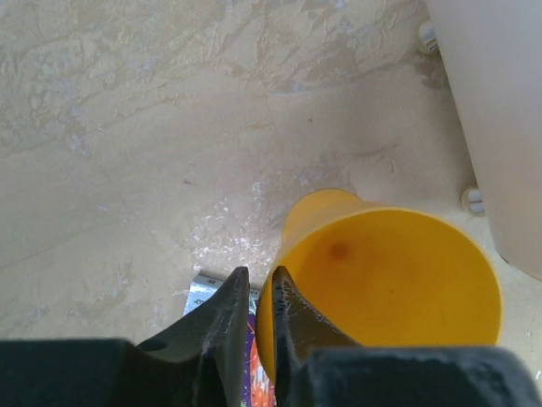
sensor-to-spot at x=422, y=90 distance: 11 in
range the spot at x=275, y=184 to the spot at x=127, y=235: 5 in
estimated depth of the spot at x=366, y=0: 11 in
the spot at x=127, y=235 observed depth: 12 in
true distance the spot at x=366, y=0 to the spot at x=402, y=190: 6 in
